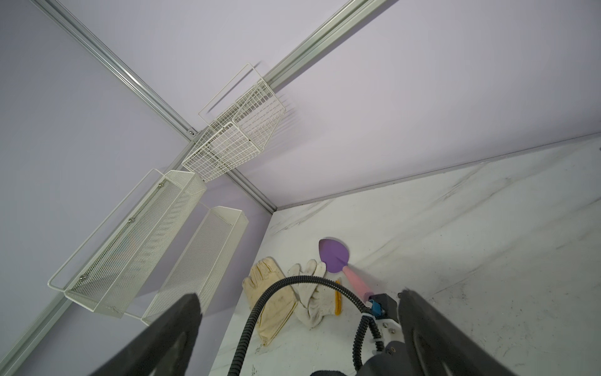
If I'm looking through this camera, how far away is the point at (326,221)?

approximately 65cm

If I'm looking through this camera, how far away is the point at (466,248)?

approximately 38cm

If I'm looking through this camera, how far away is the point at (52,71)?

approximately 52cm

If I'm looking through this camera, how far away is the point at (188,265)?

approximately 63cm

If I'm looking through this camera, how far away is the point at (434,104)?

approximately 42cm

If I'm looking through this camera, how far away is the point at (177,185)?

approximately 64cm

